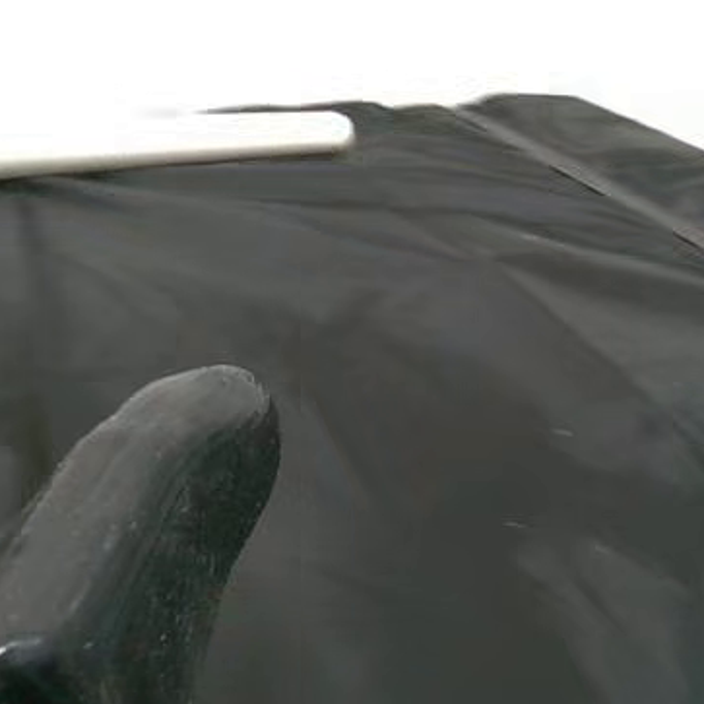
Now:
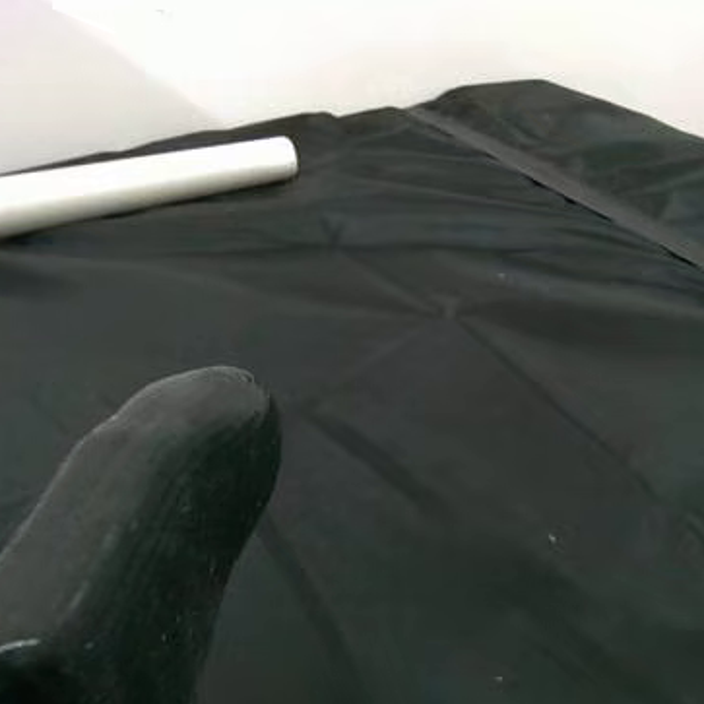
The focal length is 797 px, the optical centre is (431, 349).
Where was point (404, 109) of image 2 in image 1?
[448, 107]
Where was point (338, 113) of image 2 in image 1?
[389, 104]
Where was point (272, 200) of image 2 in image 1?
[328, 165]
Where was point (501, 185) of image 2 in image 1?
[533, 172]
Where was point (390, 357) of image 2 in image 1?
[433, 290]
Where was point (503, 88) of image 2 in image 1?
[537, 97]
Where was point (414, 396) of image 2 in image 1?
[453, 319]
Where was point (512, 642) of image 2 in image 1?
[534, 491]
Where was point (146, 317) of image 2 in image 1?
[216, 243]
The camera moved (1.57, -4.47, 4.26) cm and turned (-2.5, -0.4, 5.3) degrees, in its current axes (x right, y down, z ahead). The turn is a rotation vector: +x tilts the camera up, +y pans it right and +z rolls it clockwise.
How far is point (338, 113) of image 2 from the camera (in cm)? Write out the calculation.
Match in image 1: (389, 104)
Lens distortion: small
Corrected for the turn = (389, 104) rotated by (2.5, 0.4, -5.3) degrees = (370, 70)
Parallax in y = 70 − 113 = -43 px
Pixels from centre = 70 − 349 = -279 px
Depth = (focal length × move down − pixels from centre × move ahead) / parallax = (797 × (-4.47) − (-279) × 4.26) / (-43) = (-3562.59 − (-1188.54)) / (-43) = -2374.05 / (-43) = 55.2 cm
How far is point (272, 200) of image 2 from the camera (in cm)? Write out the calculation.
Match in image 1: (328, 165)
Lens distortion: small
Corrected for the turn = (328, 165) rotated by (2.5, 0.4, -5.3) degrees = (314, 138)
Parallax in y = 138 − 200 = -62 px
Pixels from centre = 138 − 349 = -211 px
Depth = (focal length × move down − pixels from centre × move ahead) / parallax = (797 × (-4.47) − (-211) × 4.26) / (-62) = (-3562.59 − (-898.86)) / (-62) = -2663.73 / (-62) = 43.0 cm
